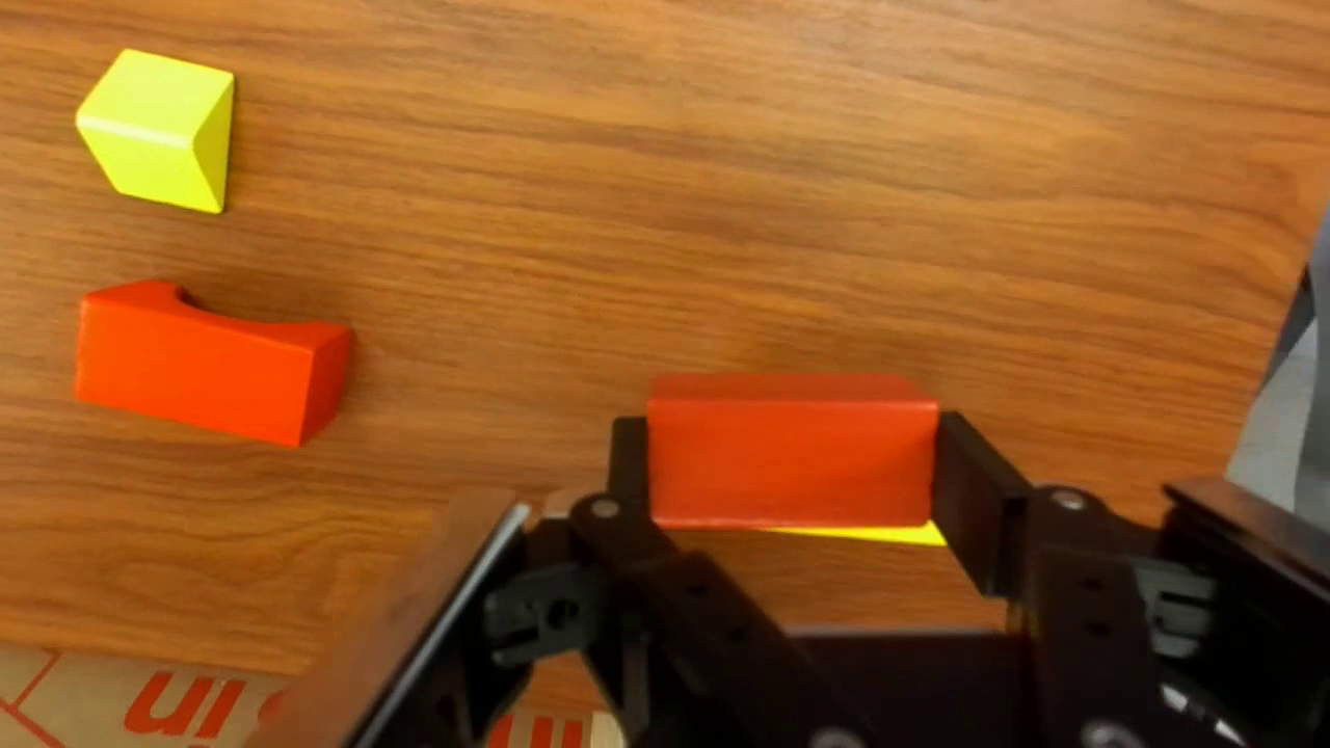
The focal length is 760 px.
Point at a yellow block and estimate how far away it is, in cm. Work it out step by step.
Position in the image: (154, 112)
Endpoints: (142, 198), (171, 60)
Apparent size = √((171 - 142)² + (198 - 60)²) = 141 px
Real size ≈ 3.9 cm
Depth = focal length · real size / apparent size = 760 · 3.9 / 141 = 21.0 cm
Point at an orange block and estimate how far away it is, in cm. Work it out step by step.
Position in the image: (242, 377)
Endpoints: (194, 424), (219, 315)
Apparent size = √((219 - 194)² + (424 - 315)²) = 112 px
Real size ≈ 3.1 cm
Depth = focal length · real size / apparent size = 760 · 3.1 / 112 = 21.0 cm
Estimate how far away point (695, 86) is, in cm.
21.5
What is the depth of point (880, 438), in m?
0.16
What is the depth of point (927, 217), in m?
0.23
